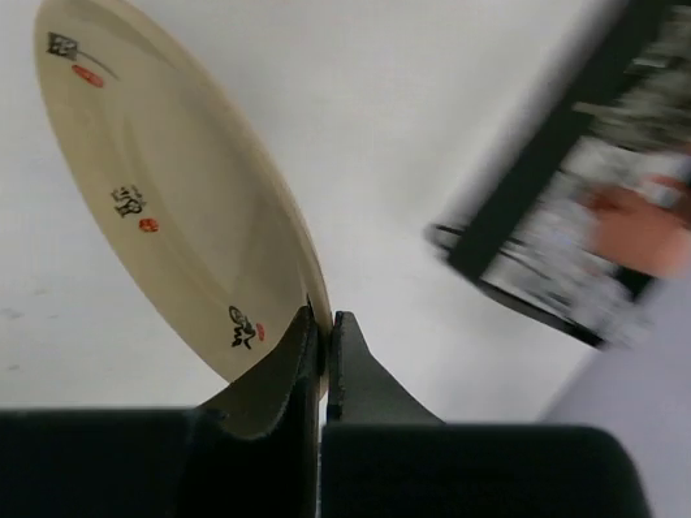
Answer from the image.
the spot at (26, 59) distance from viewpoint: 231 mm.
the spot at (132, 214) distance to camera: 191 mm.
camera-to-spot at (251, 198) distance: 156 mm.
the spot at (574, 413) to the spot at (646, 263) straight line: 425 mm.
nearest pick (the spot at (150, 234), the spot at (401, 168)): The spot at (150, 234).
